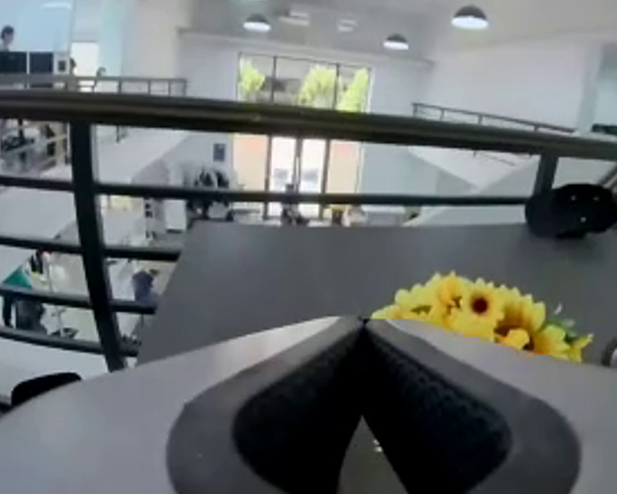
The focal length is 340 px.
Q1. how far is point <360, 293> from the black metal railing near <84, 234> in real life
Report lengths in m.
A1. approximately 0.74 m

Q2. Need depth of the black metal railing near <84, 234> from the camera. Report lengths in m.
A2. approximately 0.86 m

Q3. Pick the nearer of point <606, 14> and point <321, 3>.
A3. point <606, 14>

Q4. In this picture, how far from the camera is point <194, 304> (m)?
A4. approximately 0.51 m

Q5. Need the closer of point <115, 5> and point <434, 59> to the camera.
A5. point <115, 5>

